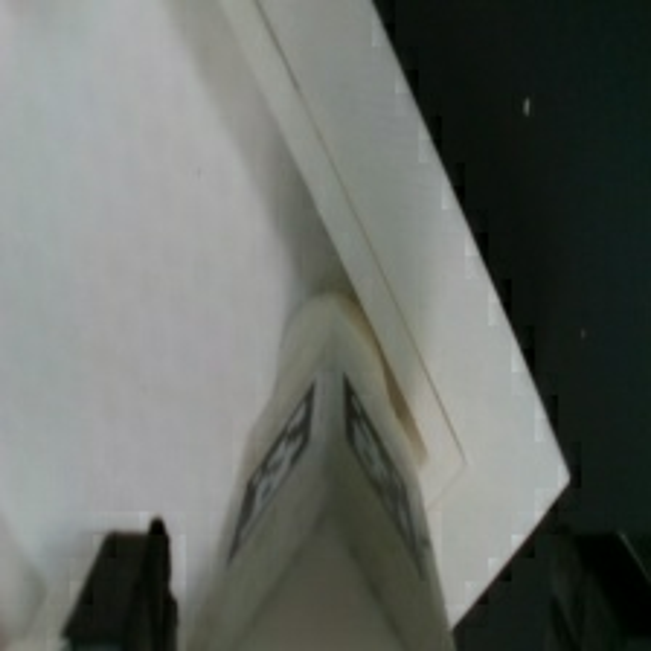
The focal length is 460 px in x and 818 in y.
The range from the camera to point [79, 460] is 132 mm.
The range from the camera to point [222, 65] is 132 mm.
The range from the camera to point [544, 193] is 137 mm.
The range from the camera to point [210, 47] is 131 mm.
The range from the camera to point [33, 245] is 141 mm.
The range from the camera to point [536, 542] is 153 mm.
